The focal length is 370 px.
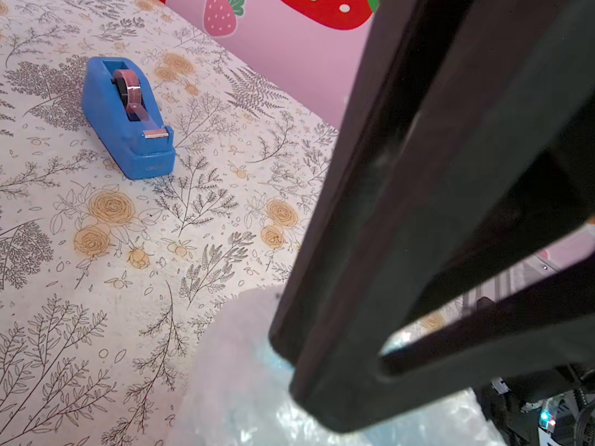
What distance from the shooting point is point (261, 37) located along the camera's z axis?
62.7cm

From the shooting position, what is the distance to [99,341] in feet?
0.79

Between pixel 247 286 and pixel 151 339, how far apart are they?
0.10 meters

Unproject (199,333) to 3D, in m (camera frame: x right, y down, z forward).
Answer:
(-0.078, 0.082, 0.277)

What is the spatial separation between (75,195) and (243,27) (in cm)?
44.0

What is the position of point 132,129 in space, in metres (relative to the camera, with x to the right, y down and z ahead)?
(-0.146, -0.076, 0.317)

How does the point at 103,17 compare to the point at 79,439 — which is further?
the point at 103,17

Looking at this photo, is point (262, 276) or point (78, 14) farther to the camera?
point (78, 14)

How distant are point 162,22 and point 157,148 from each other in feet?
1.04

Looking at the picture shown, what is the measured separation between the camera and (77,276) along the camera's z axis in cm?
26.0

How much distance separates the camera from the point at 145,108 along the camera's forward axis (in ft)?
1.12

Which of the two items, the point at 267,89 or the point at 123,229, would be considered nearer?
the point at 123,229

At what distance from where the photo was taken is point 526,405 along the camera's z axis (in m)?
0.37

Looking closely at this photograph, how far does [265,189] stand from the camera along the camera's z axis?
422mm

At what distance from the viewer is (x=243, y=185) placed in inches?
16.08

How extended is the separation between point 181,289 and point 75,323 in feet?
0.27

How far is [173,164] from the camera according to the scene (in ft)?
1.19

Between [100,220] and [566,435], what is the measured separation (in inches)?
18.97

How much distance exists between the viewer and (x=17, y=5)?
1.400ft

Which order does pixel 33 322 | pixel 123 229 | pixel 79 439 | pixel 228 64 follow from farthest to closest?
pixel 228 64 → pixel 123 229 → pixel 33 322 → pixel 79 439

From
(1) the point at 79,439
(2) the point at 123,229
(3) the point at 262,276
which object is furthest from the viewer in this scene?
(3) the point at 262,276

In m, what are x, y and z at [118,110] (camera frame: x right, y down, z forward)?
(-0.161, -0.093, 0.323)

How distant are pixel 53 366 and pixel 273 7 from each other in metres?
0.56
